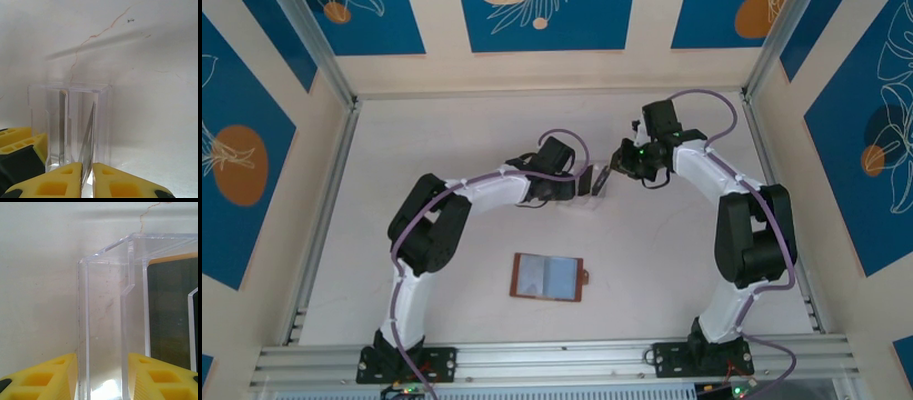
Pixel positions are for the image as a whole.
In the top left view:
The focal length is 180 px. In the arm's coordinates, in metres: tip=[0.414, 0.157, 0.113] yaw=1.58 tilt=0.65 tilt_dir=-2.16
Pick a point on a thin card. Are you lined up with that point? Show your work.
Thin card: pixel (88, 139)
Spot straight below the gripper: (139, 131)
Gap right in the image ≈ -0.052 m
Gap up in the image ≈ -0.014 m
Image right, in the arm's axes = (cos(yaw), sin(yaw)) = (cos(1.58), sin(1.58)) = (-0.009, 1.000)
Image up, in the arm's axes = (-sin(yaw), cos(yaw)) = (-1.000, -0.009)
Move = gap right × image right + gap up × image up = -0.052 × (-0.009, 1.000) + (-0.014) × (-1.000, -0.009) = (0.014, -0.052) m
Goal = tip + move = (0.414, 0.157) + (0.014, -0.052) = (0.428, 0.105) m
Length of the move = √(0.014² + (-0.052)²) = 0.054 m
Lined up (within 0.02 m)? 0.054 ≥ 0.02, so no
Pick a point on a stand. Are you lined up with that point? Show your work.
Stand: pixel (70, 121)
Spot straight below the gripper: (139, 131)
Gap right in the image ≈ -0.079 m
Gap up in the image ≈ 0.004 m
Image right, in the arm's axes = (cos(yaw), sin(yaw)) = (cos(1.58), sin(1.58)) = (-0.009, 1.000)
Image up, in the arm's axes = (-sin(yaw), cos(yaw)) = (-1.000, -0.009)
Move = gap right × image right + gap up × image up = -0.079 × (-0.009, 1.000) + 0.004 × (-1.000, -0.009) = (-0.003, -0.079) m
Goal = tip + move = (0.414, 0.157) + (-0.003, -0.079) = (0.411, 0.078) m
Length of the move = √((-0.003)² + (-0.079)²) = 0.079 m
Lined up (within 0.02 m)? 0.079 ≥ 0.02, so no
